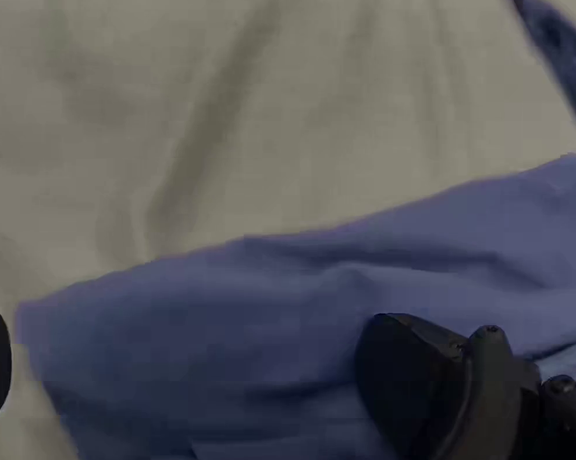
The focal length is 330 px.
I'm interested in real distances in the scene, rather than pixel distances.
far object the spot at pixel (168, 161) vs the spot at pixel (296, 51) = the spot at pixel (296, 51)
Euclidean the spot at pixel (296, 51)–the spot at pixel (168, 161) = 3.0 in
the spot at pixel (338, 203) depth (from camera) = 4.8 in
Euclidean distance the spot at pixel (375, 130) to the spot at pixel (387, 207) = 1.3 in
